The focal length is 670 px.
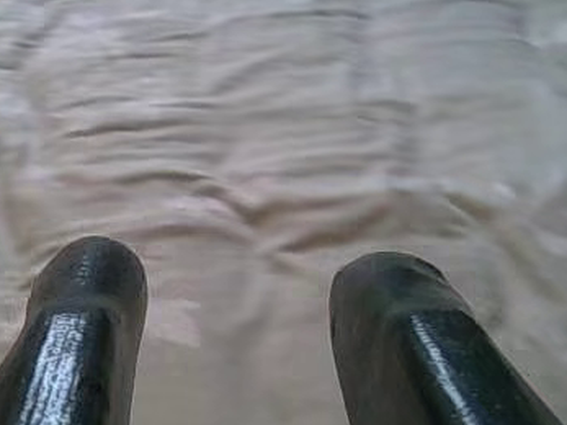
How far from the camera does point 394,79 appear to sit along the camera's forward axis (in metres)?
0.52

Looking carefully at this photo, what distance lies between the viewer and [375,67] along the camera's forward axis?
0.53m

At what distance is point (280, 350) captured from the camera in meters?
0.34

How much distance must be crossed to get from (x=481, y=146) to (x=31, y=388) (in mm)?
443

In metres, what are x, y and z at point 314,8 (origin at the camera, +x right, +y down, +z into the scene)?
(0.025, -0.177, 0.588)

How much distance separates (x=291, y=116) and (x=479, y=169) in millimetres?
133

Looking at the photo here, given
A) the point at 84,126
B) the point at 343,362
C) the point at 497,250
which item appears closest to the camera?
the point at 343,362

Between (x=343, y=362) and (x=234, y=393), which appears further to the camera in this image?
(x=234, y=393)

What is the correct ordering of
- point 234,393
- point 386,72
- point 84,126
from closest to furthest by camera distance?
point 234,393, point 84,126, point 386,72

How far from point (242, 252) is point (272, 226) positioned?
2.8 centimetres

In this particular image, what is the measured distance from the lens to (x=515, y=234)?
41.1 centimetres

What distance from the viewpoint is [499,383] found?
0.07m

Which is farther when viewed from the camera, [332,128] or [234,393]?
[332,128]

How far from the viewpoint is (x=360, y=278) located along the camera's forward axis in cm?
9.5

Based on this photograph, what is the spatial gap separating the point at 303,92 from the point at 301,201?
0.385 ft

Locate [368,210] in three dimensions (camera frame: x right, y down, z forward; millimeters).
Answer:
(51, -1, 421)

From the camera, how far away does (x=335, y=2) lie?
1.961 ft

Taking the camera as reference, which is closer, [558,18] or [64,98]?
[64,98]

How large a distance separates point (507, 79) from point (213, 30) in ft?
0.78

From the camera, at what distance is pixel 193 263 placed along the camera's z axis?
0.38 m

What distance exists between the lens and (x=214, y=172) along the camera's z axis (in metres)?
0.44

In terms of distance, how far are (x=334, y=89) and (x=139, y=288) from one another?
17.07 inches

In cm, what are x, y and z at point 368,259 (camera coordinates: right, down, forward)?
(1.2, 0.7, 9.9)
